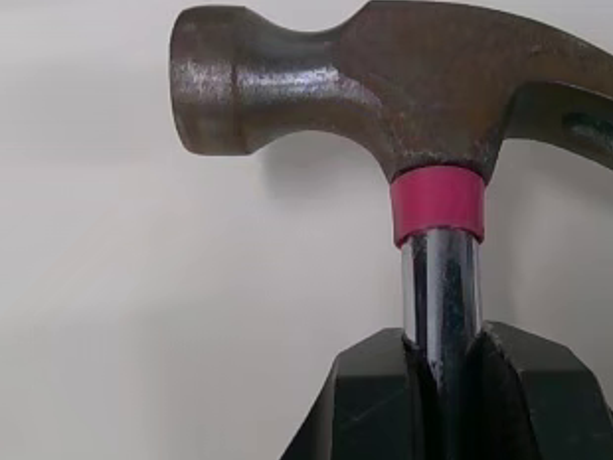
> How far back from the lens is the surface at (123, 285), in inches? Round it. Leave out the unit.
5
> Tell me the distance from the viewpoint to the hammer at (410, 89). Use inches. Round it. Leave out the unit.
4
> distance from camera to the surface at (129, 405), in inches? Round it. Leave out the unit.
5
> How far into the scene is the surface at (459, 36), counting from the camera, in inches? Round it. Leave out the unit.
4
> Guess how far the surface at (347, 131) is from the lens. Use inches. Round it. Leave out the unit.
4
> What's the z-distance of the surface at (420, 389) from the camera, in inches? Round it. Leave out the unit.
4
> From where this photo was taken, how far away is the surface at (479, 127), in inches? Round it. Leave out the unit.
4
